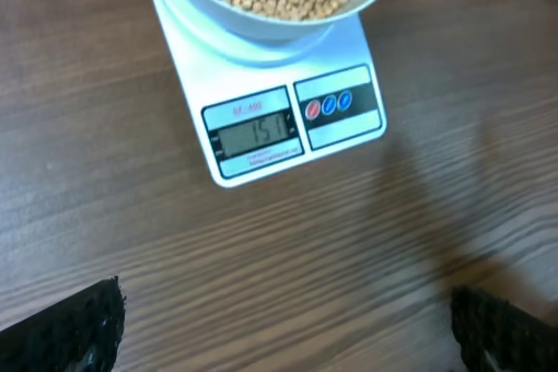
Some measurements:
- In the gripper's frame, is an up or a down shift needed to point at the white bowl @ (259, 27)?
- You'd move up.
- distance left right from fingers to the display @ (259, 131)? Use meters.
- Looks like 0.03 meters to the left.
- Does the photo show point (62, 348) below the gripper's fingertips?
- Yes.
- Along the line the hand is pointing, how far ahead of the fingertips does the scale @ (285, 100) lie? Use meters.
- About 0.20 meters along the axis.
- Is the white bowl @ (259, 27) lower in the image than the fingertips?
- No.
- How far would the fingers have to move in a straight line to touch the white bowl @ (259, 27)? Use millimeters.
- roughly 158 millimeters
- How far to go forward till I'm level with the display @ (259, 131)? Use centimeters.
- Roughly 19 centimeters.
